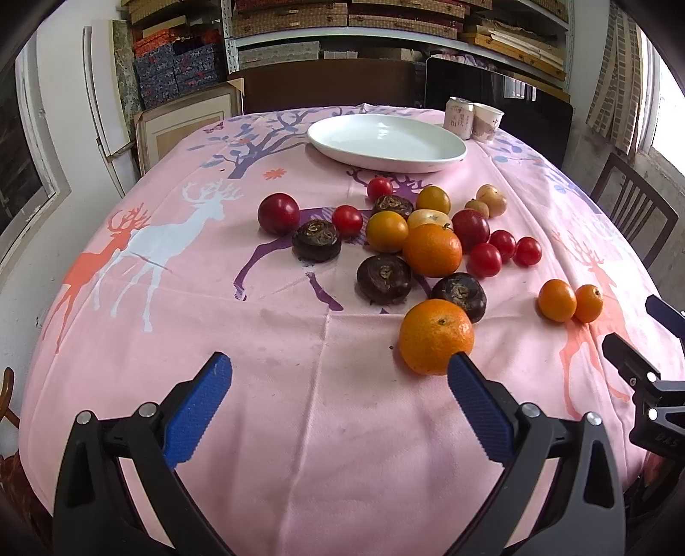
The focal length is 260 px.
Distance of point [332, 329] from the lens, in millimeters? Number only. 179
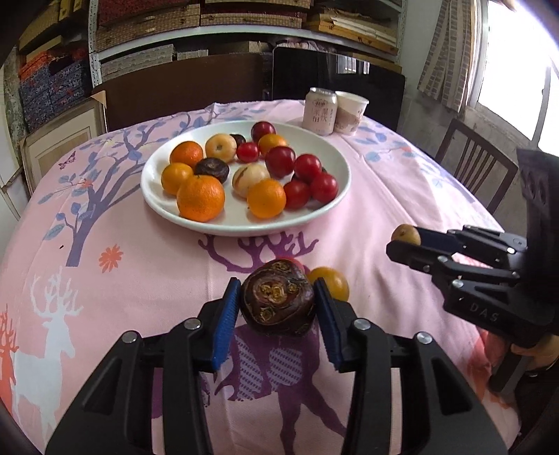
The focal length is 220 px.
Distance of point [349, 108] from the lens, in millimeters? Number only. 357
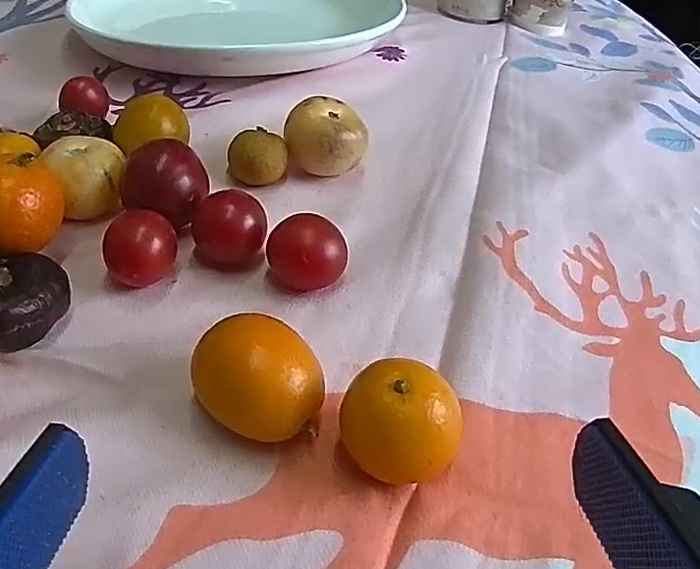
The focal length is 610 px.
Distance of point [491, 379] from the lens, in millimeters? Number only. 205
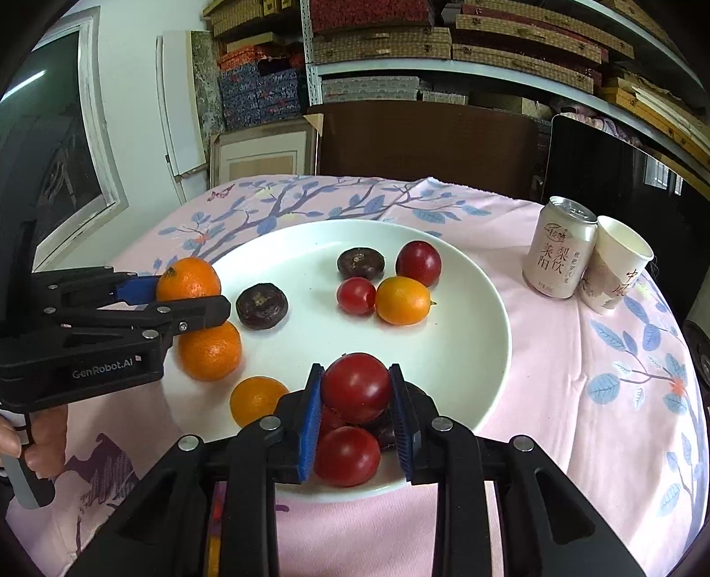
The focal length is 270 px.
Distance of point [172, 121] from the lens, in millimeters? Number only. 937
